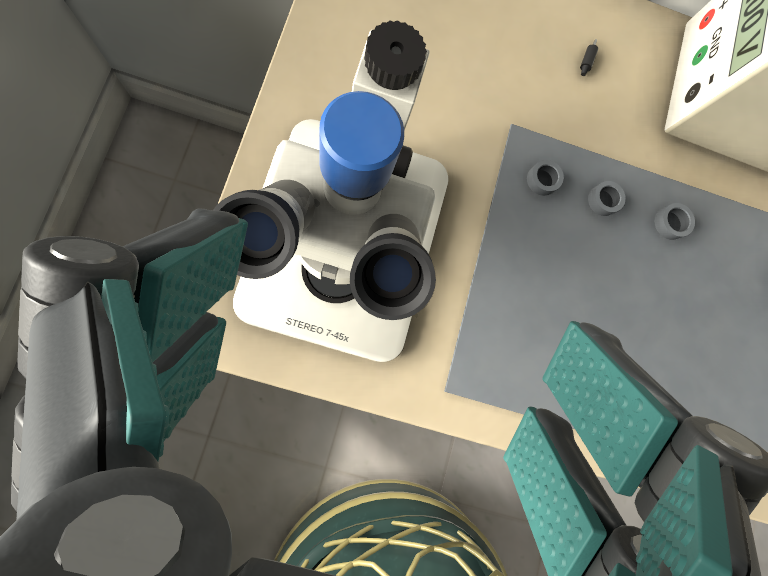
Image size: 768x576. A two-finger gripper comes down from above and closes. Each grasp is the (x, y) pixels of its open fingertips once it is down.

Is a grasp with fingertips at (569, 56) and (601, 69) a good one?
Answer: Yes

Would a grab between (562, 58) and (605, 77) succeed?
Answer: Yes

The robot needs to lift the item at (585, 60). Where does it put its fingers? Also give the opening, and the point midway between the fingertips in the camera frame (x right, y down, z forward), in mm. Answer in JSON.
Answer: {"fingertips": [[572, 57], [598, 68]], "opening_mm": 34, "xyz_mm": [241, -269, 550]}

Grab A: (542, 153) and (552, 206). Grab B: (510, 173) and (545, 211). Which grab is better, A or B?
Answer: A

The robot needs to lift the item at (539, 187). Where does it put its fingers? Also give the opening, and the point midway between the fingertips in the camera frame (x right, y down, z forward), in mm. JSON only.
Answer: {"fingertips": [[526, 160], [559, 199]], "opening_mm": 57, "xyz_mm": [178, -121, 516]}

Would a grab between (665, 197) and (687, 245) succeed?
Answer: Yes

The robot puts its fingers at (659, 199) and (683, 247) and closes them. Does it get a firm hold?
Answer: Yes

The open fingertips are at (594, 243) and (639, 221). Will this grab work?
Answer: No

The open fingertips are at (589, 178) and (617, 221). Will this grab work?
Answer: Yes

